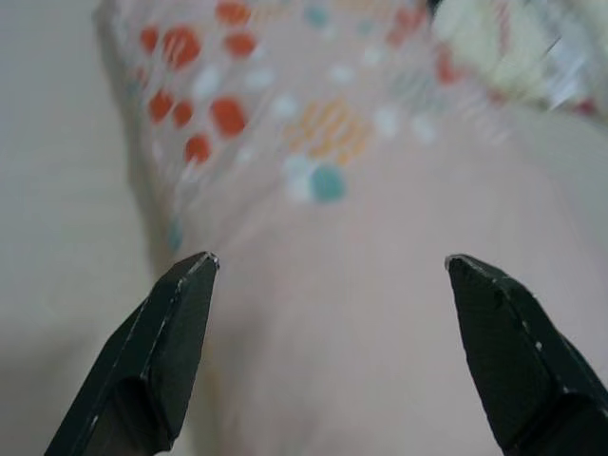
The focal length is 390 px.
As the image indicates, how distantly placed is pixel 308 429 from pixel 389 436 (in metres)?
0.04

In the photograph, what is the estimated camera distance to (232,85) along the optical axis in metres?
0.26

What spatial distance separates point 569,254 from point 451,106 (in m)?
0.14

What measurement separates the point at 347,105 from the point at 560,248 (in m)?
0.17

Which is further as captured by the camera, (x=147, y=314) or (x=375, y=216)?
(x=375, y=216)

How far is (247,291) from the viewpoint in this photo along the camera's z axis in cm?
20.0

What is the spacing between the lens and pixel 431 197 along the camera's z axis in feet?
0.80

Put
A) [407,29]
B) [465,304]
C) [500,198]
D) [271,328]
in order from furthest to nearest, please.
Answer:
[407,29] > [500,198] > [271,328] > [465,304]

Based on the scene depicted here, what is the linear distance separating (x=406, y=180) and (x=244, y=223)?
0.342 ft

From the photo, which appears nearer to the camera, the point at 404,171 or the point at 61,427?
the point at 61,427

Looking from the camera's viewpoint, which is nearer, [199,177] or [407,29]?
[199,177]

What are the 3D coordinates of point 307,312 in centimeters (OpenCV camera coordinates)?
(0.0, 4.3, 19.2)

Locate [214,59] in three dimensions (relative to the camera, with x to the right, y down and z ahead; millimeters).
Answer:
(-65, -117, 270)

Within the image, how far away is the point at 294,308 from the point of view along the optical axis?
19.3 cm

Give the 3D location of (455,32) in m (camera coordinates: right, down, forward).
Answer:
(0.256, -0.335, 0.668)

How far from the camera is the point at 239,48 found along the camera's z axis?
0.28 m

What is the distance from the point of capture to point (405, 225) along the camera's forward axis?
225 mm

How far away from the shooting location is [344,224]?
21.5 centimetres

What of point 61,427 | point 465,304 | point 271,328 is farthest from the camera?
point 271,328

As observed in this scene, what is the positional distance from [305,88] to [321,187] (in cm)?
8.0

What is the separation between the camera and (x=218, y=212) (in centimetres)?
22.0

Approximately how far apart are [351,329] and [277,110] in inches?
5.59

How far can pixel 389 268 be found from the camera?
209 mm
